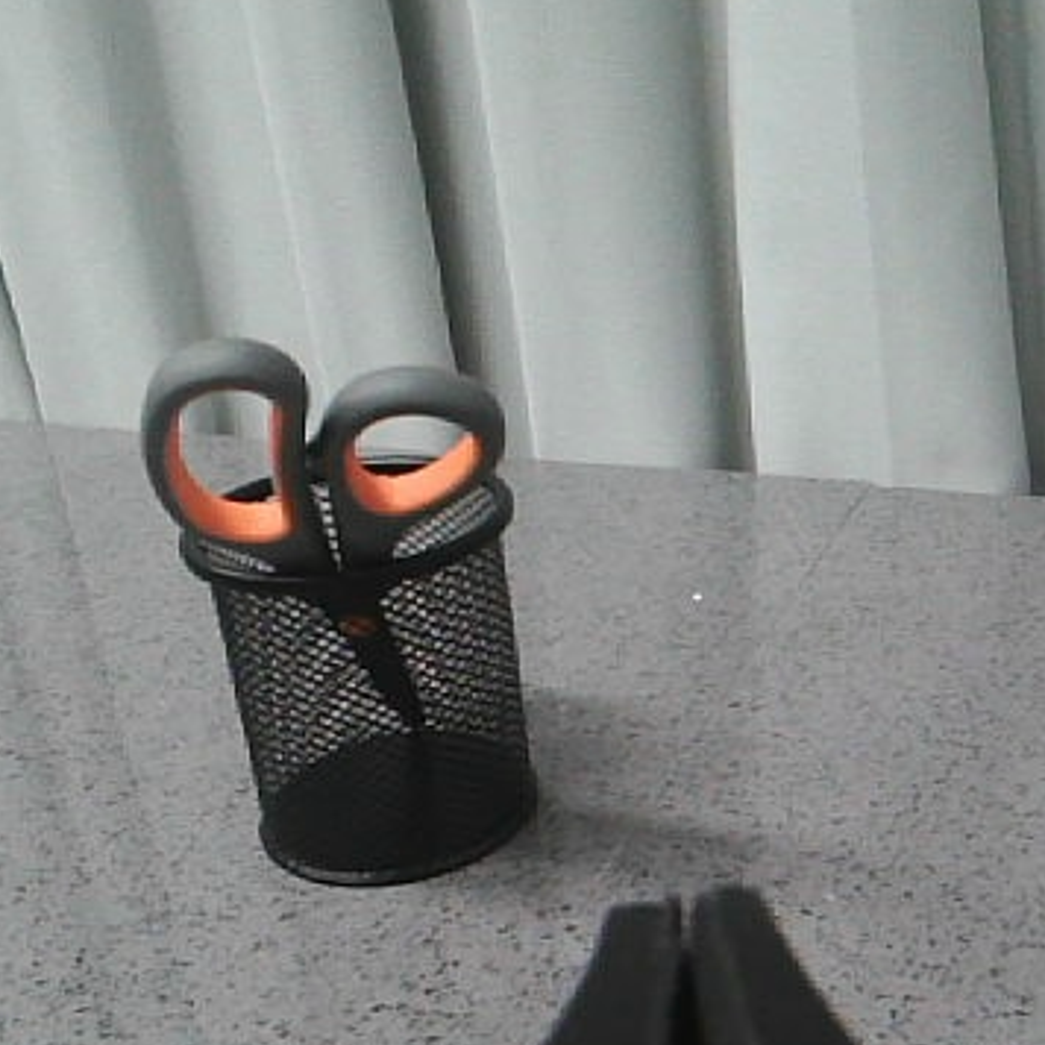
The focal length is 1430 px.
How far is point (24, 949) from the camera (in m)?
0.384
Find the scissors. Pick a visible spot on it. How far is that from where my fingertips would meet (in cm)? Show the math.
Where the fingertips would meet: pixel (700, 1002), depth ≈ 11.7 cm
Scissors: pixel (274, 538), depth ≈ 35.7 cm
Forward = object depth - fingertip depth = 35.7 - 11.7 = 24.0 cm
Right of the fingertips ≈ -10.4 cm
Down from the fingertips ≈ -5.0 cm
Distance = √(forward² + right² + down²) = √(24.0² + (-10.4)² + (-5.0)²) = 26.6 cm
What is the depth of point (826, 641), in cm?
52.2
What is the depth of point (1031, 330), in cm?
65.1
